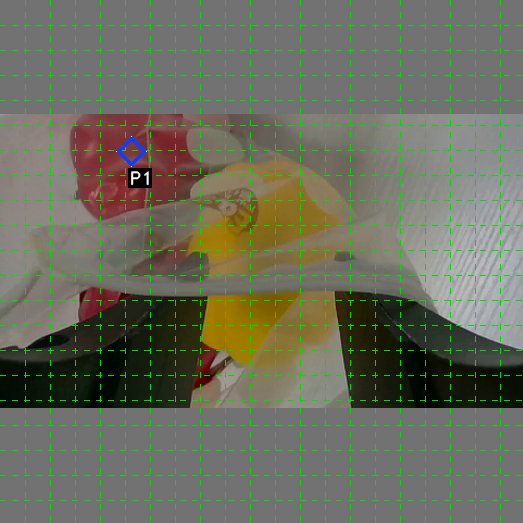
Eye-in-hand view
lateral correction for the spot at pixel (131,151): left
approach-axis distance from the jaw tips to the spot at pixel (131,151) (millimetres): 90
